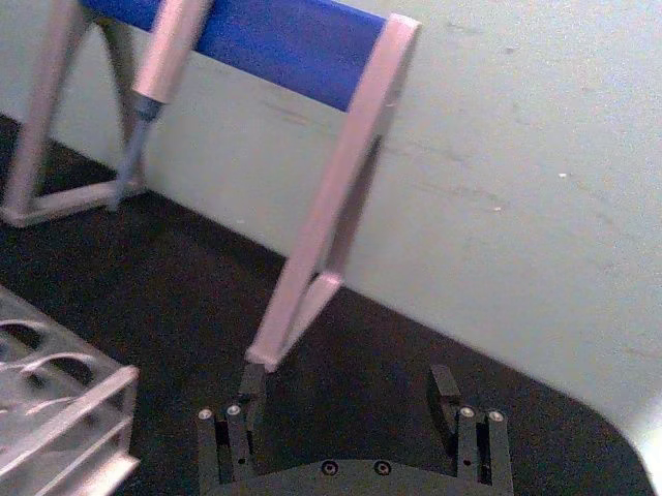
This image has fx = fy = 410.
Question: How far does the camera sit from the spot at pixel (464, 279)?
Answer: The range from the camera to the spot at pixel (464, 279) is 437 millimeters.

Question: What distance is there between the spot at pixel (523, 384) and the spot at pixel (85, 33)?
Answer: The straight-line distance between the spot at pixel (523, 384) and the spot at pixel (85, 33) is 545 millimeters.

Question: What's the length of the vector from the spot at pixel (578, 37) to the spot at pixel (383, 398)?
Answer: The actual distance between the spot at pixel (578, 37) and the spot at pixel (383, 398) is close to 343 millimeters.

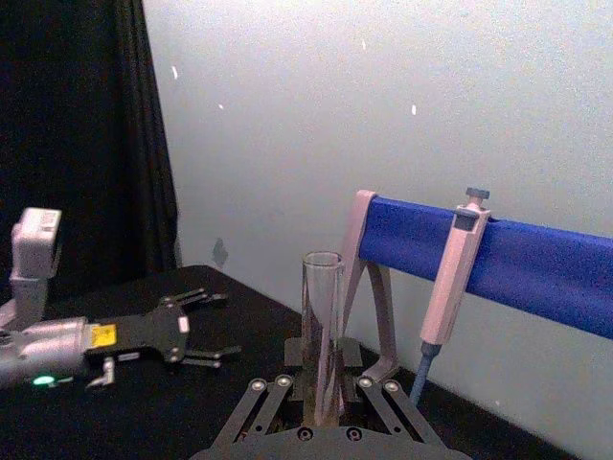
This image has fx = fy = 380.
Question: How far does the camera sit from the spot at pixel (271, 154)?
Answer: The range from the camera to the spot at pixel (271, 154) is 681 millimeters.

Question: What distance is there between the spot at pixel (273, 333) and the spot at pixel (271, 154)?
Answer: The straight-line distance between the spot at pixel (273, 333) and the spot at pixel (271, 154) is 314 millimeters.

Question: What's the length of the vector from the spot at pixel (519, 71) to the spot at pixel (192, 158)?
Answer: The actual distance between the spot at pixel (519, 71) and the spot at pixel (192, 158) is close to 699 millimeters.

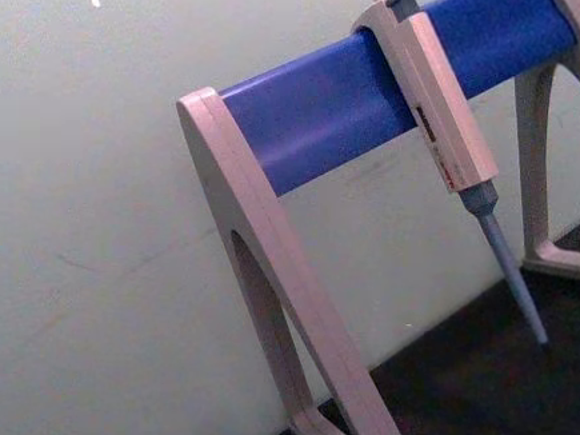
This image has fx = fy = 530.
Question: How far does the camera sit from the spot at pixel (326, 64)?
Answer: The range from the camera to the spot at pixel (326, 64) is 307 millimeters.

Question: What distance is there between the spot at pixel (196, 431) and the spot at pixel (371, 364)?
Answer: The straight-line distance between the spot at pixel (196, 431) and the spot at pixel (371, 364) is 181 millimeters.

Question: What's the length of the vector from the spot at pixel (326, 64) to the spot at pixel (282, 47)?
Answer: The actual distance between the spot at pixel (326, 64) and the spot at pixel (282, 47) is close to 177 millimeters.

